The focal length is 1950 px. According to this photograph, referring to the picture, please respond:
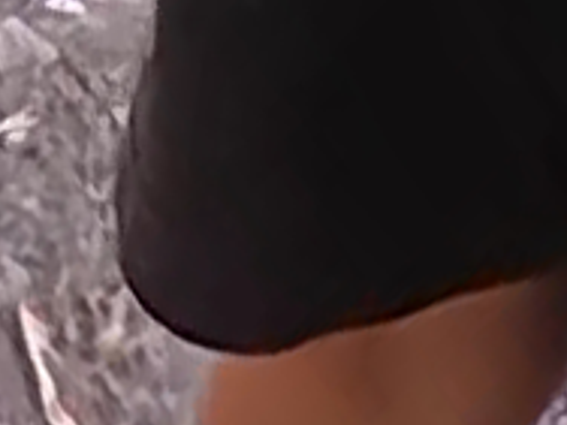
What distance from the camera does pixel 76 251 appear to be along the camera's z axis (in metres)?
0.94

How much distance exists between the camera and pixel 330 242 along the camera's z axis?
37.0cm

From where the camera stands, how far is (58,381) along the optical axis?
2.958ft

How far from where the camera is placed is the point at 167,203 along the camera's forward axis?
365mm

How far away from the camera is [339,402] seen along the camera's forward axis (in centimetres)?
49.4

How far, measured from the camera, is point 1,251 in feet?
3.08

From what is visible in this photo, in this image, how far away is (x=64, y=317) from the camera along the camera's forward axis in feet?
3.01

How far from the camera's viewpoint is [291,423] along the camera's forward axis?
494 mm

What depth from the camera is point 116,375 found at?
901mm
